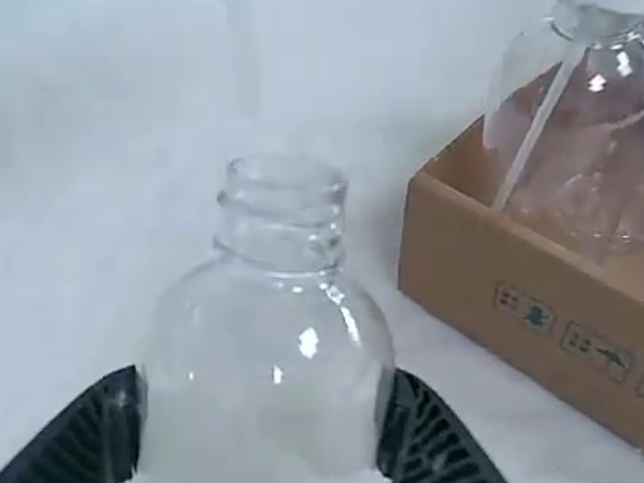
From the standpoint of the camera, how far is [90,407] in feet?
0.372

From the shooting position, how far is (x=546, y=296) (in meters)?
0.200

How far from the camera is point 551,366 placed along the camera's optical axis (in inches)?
8.50

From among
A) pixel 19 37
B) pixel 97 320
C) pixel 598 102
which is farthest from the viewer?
pixel 19 37

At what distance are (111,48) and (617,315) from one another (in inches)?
11.37

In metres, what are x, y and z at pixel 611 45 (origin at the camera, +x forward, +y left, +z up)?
(0.169, -0.065, 0.044)

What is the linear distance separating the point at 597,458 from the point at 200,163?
0.190 meters

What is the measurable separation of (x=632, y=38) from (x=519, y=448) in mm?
116

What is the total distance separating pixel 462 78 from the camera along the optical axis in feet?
1.128

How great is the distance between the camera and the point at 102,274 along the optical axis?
0.265 m

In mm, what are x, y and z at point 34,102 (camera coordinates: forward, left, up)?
(343, 140, 68)

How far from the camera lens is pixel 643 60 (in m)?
0.175

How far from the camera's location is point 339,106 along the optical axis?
0.332 m

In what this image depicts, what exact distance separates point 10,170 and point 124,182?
0.176ft

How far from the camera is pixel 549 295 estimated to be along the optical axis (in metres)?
0.198

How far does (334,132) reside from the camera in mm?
320

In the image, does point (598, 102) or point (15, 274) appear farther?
point (15, 274)

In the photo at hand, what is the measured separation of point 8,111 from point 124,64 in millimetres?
62

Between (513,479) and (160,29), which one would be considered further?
(160,29)

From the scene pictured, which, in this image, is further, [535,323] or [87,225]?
[87,225]

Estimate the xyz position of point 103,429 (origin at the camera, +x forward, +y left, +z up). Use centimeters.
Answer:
(10.9, 3.4, -3.0)

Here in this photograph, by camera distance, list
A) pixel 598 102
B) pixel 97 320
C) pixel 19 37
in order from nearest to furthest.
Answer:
1. pixel 598 102
2. pixel 97 320
3. pixel 19 37

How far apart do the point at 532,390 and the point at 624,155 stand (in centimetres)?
7.8
